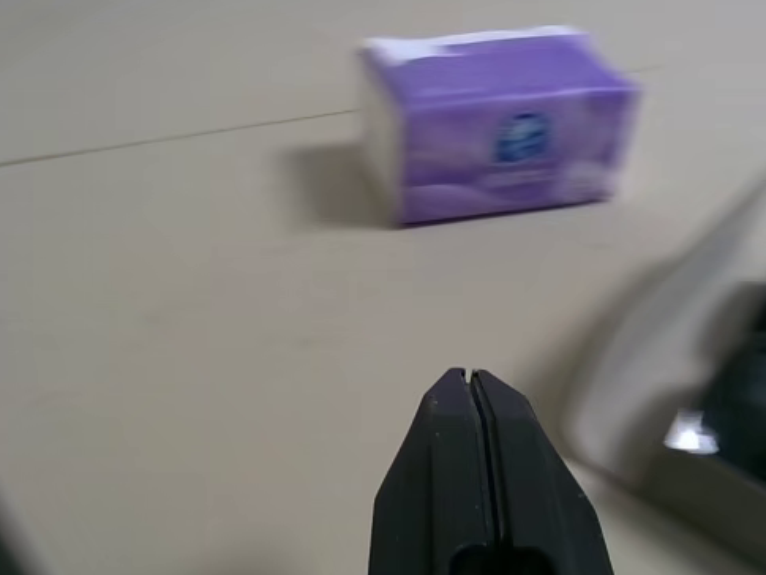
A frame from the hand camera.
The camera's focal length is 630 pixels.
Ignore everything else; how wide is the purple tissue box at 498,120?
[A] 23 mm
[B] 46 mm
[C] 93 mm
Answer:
C
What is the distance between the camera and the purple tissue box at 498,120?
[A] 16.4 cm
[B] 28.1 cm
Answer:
B
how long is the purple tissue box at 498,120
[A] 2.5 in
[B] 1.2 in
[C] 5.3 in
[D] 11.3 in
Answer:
C
